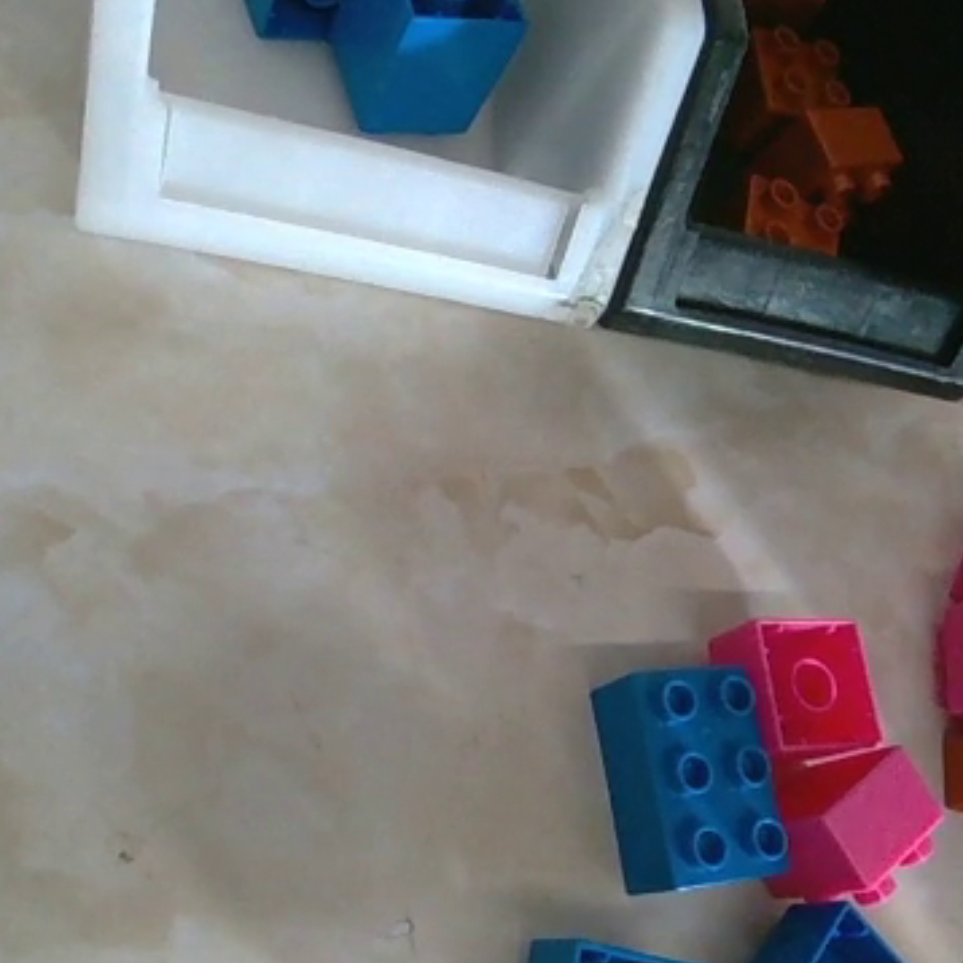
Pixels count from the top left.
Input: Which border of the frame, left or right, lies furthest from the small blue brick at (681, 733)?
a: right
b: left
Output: b
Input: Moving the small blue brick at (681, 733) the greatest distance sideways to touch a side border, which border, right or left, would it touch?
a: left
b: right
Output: a
